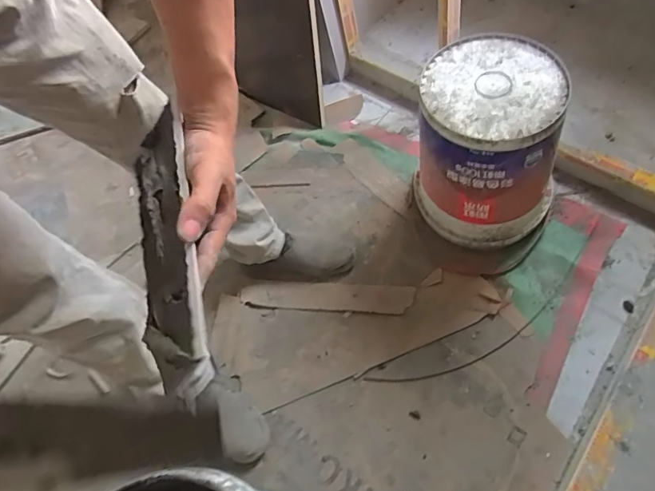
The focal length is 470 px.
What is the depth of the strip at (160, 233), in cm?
46.5
